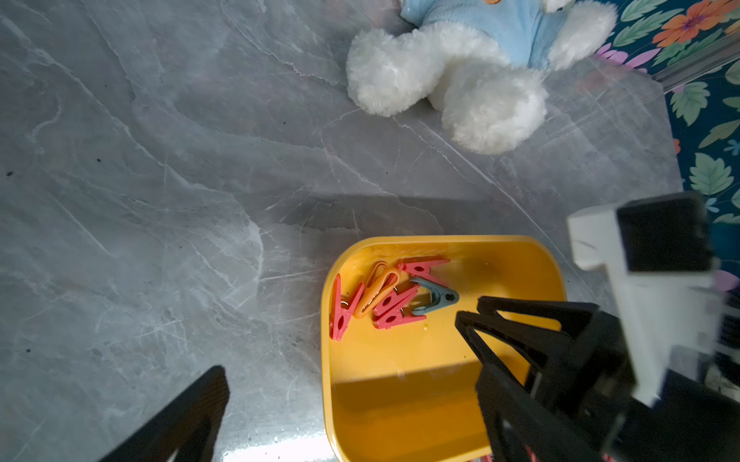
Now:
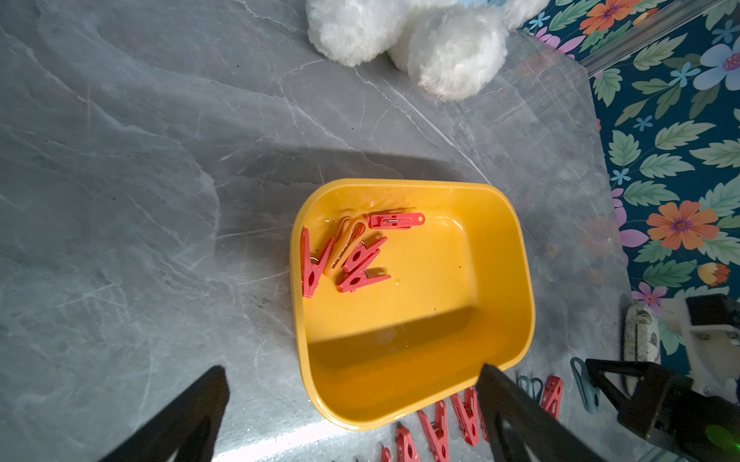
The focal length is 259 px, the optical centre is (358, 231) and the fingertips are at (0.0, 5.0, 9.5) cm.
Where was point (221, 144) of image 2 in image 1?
[267, 195]
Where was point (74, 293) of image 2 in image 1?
[148, 326]
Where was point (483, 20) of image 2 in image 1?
[520, 84]
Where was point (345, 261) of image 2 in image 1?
[376, 306]
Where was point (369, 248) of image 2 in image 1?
[400, 294]
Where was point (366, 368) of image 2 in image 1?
[388, 413]
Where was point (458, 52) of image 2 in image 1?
[493, 115]
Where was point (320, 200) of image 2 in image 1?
[353, 254]
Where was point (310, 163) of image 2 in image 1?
[345, 209]
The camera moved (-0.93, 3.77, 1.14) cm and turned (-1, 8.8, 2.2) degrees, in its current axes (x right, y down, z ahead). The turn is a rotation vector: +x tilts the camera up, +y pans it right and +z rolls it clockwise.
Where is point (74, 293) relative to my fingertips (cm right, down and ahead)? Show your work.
Match in image 1: (148, 326)
Lens distortion: small
Without the rotation = (148, 326) rotated by (1, -8.8, -2.2) degrees = (79, 345)
Shift in y = 345 - 293 = 52 px
Pixels from centre = 345 - 231 = 114 px
Depth = (focal length * move down - pixels from centre * move ahead) / shift = (259 * 3.77 - 114 * 1.14) / 52 = (976.43 - 129.96) / 52 = 846.47 / 52 = 16.3 cm
Right of the camera ~ -18.0 cm
Down from the camera ~ 3.6 cm
From the fingertips = (right, down, depth) - fingertips = (-18.0, 3.6, 16.3) - (0.0, 5.0, 9.5) = (-18.0, -1.4, 6.8) cm
Between the fingers? no
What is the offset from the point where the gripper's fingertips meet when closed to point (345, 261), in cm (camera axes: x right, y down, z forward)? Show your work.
Match in image 1: (376, 306)
Lens distortion: small, but non-square pixels can throw off triangulation
Depth by eye ~ 23.8 cm
Right of the camera ~ -1.2 cm
Down from the camera ~ 2.6 cm
From the fingertips = (right, down, depth) - fingertips = (-1.2, 2.6, 23.8) - (0.0, 5.0, 9.5) = (-1.2, -2.4, 14.3) cm
Between the fingers? no
